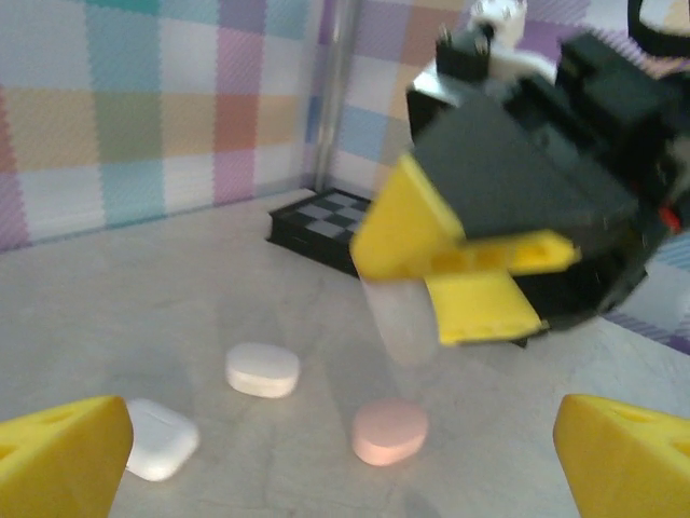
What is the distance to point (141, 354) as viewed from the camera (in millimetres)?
359

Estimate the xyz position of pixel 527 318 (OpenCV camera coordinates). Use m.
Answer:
(0.075, 0.023, 0.168)

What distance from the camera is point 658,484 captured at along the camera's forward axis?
0.210 ft

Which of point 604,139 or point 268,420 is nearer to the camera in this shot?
point 604,139

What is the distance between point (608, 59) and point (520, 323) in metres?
0.095

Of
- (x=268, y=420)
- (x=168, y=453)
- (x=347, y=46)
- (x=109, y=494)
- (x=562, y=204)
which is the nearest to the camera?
(x=109, y=494)

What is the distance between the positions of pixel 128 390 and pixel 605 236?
330 millimetres

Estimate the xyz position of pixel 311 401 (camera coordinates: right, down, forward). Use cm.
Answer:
(-2.3, 11.5, 34.4)

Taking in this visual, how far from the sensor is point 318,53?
758 millimetres

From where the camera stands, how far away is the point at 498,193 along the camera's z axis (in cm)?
11.5

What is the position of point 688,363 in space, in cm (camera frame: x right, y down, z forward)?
(41.6, 12.2, 49.8)

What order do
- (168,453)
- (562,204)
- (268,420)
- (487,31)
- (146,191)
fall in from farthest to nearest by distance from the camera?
(146,191) > (268,420) > (168,453) > (487,31) > (562,204)

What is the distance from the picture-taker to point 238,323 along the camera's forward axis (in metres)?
0.420

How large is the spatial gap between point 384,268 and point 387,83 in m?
0.698

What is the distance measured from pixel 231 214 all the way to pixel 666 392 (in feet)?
1.945

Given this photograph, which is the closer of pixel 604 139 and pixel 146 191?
pixel 604 139

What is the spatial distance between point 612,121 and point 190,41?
0.578 metres

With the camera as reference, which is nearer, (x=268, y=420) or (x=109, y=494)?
(x=109, y=494)

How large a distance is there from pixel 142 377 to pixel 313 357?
145 millimetres

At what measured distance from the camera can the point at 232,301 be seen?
450 mm

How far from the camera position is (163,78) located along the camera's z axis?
551 millimetres

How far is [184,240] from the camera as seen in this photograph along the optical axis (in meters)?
0.553

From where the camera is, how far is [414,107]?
0.209 metres
